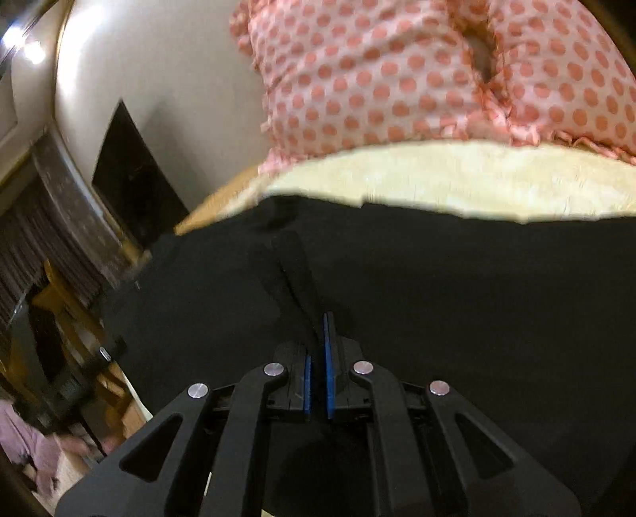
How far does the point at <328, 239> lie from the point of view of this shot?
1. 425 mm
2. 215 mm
2
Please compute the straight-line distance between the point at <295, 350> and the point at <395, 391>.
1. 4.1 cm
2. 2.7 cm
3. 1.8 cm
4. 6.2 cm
1
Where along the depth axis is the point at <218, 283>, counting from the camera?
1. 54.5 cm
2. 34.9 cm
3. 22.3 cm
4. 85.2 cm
3
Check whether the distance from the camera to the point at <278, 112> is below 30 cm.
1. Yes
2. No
2
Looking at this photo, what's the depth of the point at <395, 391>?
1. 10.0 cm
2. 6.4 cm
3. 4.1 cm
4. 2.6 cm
2
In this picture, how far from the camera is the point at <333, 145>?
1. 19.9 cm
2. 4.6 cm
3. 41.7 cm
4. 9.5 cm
3
